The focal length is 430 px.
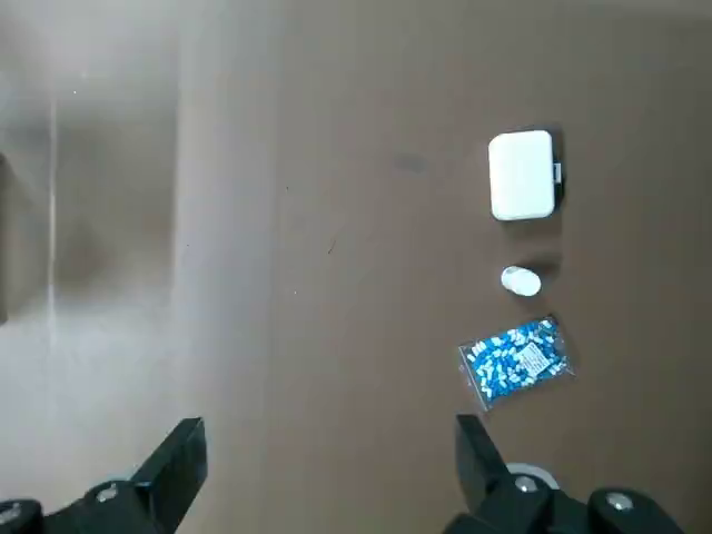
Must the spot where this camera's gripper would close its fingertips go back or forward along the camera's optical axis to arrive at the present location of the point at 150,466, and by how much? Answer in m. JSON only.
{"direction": "back", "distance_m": 0.046}

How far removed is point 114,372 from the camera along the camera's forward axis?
0.596 metres

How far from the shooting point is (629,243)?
1.906 feet

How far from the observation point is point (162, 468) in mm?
109

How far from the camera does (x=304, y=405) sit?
604 mm

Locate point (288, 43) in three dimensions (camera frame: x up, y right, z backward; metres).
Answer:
(0.288, -0.088, -0.547)

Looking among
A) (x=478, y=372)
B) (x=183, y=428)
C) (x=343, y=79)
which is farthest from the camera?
(x=478, y=372)

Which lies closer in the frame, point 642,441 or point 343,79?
point 343,79

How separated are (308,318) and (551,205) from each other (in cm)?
34.7

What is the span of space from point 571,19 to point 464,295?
1.250 ft

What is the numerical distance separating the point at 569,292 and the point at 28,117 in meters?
0.754

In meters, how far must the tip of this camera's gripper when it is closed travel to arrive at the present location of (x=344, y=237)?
0.432

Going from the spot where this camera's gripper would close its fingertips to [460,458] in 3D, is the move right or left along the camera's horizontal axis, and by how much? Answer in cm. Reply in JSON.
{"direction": "right", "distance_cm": 4.1}

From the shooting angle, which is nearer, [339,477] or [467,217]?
[467,217]

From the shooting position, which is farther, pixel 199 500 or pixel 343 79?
pixel 199 500

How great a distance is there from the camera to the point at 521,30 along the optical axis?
0.549 meters

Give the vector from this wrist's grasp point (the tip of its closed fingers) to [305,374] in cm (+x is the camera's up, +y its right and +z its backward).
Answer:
(-9.2, -6.4, -44.3)

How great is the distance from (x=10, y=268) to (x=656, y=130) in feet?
2.899

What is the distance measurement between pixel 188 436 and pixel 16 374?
0.642 m

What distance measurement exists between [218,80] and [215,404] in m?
0.436

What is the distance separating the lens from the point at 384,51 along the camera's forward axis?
0.549m

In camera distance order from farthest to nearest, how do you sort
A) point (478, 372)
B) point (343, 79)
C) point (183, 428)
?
point (478, 372) → point (343, 79) → point (183, 428)

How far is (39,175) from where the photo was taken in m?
0.564

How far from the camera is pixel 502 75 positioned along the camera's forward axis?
21.83 inches

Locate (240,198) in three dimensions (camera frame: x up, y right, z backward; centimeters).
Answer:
(9.3, -15.4, -56.9)

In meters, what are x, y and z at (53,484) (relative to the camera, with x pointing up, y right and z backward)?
(-0.310, -0.436, -0.615)

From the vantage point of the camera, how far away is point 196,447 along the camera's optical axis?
0.132 metres
